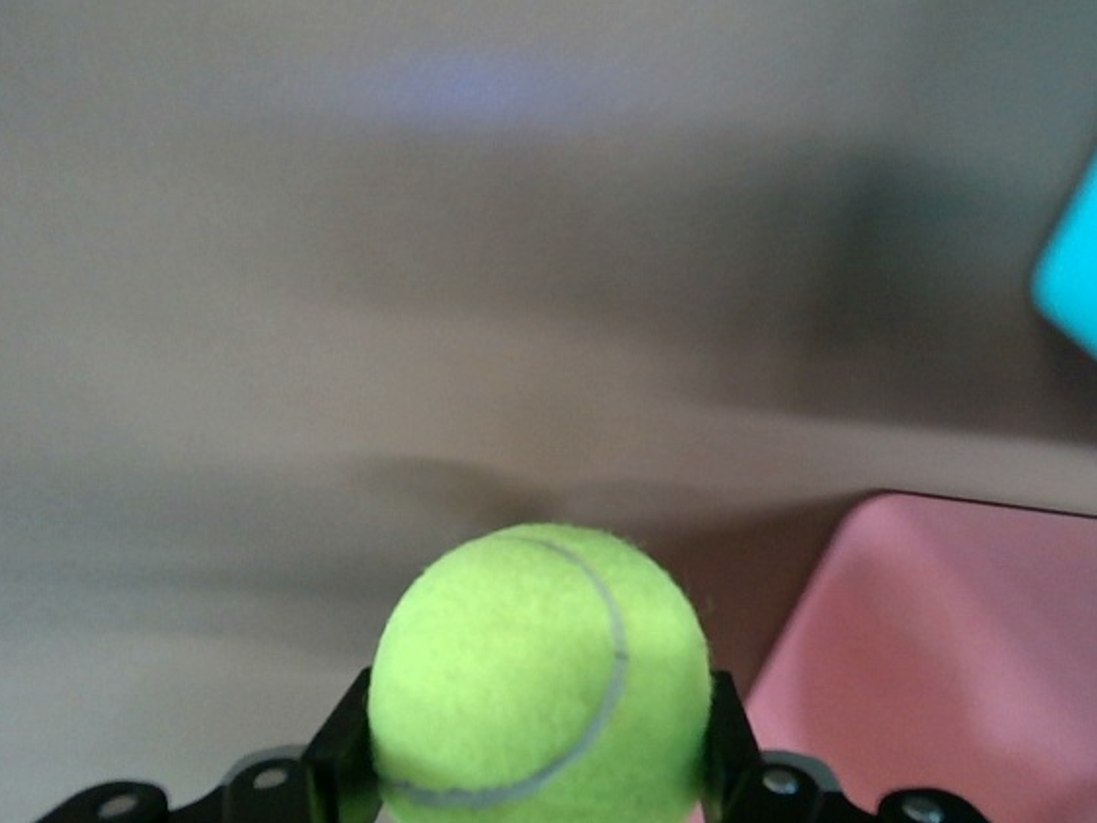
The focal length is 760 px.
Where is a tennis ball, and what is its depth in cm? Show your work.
Location: (538, 697)
Edges: (369, 710), (708, 710)
Span in the image = 708 - 369 = 339 px
Real span ≈ 5.9 cm
Distance = focal length × real span / span in the image = 760 × 5.9 / 339 = 13.2 cm
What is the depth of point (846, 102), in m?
0.13
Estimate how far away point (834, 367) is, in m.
0.16
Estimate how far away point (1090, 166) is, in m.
0.14
